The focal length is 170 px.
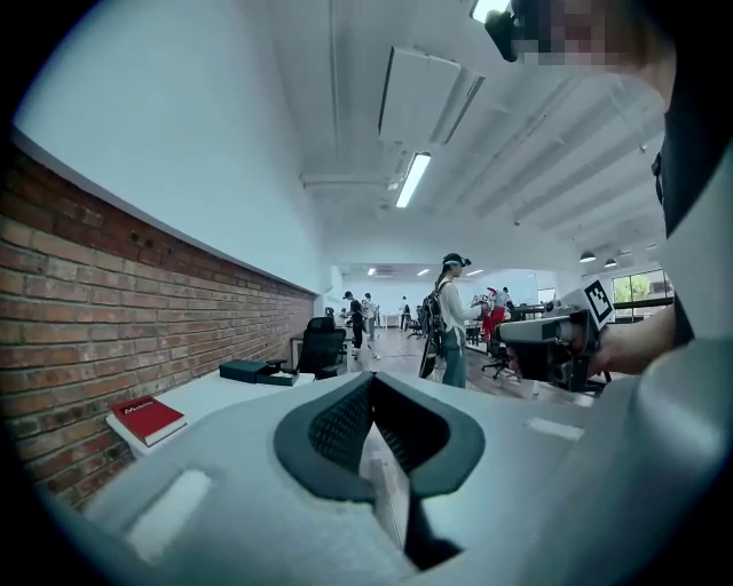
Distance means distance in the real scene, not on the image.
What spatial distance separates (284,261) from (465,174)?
322.8cm

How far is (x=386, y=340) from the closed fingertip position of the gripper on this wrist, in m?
5.047

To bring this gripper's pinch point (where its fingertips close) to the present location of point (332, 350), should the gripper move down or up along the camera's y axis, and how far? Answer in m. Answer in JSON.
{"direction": "down", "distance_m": 0.591}

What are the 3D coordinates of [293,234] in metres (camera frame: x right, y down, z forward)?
(-0.863, -0.660, 1.878)

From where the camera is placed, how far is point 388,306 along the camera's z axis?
4936 mm

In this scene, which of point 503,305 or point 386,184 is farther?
point 386,184

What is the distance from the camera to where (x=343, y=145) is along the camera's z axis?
182.9 cm

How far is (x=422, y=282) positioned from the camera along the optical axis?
4989mm

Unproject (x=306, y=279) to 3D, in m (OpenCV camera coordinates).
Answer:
(-0.896, -0.154, 2.444)

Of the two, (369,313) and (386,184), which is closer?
(386,184)

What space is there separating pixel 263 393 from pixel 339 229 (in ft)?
11.358

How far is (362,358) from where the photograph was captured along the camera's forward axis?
375.7 centimetres

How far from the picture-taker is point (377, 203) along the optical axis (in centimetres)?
297.6

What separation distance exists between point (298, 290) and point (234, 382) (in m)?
1.903

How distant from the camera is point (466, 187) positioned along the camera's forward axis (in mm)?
2822

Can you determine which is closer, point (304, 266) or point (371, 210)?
point (304, 266)

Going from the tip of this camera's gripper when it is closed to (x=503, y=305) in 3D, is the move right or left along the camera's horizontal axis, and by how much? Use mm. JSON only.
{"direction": "right", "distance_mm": 1126}

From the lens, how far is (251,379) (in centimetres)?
72.1

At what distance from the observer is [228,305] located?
97.0 centimetres

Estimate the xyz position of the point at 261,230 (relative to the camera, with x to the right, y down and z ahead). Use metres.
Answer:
(-0.804, -0.455, 1.156)

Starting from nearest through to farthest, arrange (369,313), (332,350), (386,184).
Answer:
(332,350) → (386,184) → (369,313)

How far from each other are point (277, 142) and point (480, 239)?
4.459 m

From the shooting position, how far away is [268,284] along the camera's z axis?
156.0 cm

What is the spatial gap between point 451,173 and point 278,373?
11.754 ft

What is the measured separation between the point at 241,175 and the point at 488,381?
351.1cm

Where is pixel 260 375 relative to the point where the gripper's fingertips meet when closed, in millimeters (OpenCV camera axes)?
(-553, 385, 636)

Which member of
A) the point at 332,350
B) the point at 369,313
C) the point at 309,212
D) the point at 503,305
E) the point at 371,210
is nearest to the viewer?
the point at 503,305
